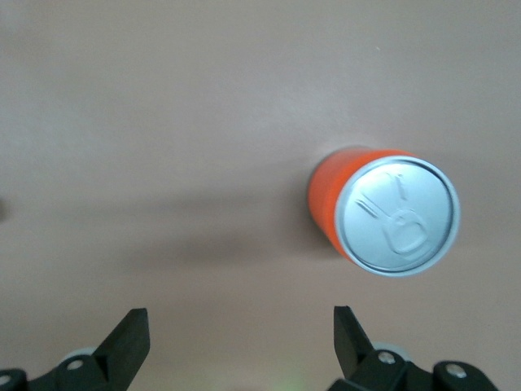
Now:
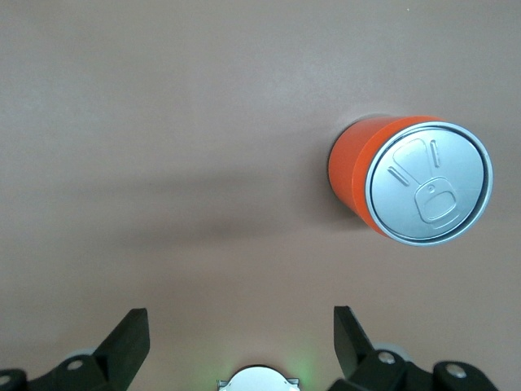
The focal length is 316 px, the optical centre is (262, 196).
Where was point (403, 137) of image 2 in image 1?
[371, 170]
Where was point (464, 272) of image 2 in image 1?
[447, 299]
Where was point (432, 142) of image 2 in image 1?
[399, 176]
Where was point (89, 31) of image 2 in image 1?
[77, 71]
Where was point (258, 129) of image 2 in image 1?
[239, 160]
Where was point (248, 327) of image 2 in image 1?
[233, 357]
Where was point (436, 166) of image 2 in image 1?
[404, 199]
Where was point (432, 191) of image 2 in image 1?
[401, 222]
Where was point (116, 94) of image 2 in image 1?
[102, 128]
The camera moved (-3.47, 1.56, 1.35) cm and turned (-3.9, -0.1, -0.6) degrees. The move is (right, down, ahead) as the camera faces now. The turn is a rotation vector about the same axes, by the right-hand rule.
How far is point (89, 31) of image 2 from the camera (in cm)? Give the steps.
In image 1: (77, 71)
Lens distortion: small
Corrected for the turn = (77, 71) rotated by (3.9, 0.1, 0.6) degrees = (74, 44)
Shift in x = 74 - 89 = -15 px
Pixels from centre = 74 - 262 = -188 px
Depth = (focal length · move right - pixels from centre · move ahead) / shift = (316 · (-3.47) - (-188) · 1.35) / (-15) = (-1096.52 - (-253.8)) / (-15) = -842.72 / (-15) = 56.2 cm
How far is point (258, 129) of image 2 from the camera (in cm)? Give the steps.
In image 1: (239, 160)
Lens distortion: small
Corrected for the turn = (239, 160) rotated by (3.9, 0.1, 0.6) degrees = (240, 138)
Shift in x = 240 - 258 = -18 px
Pixels from centre = 240 - 262 = -22 px
Depth = (focal length · move right - pixels from centre · move ahead) / shift = (316 · (-3.47) - (-22) · 1.35) / (-18) = (-1096.52 - (-29.7)) / (-18) = -1066.82 / (-18) = 59.3 cm
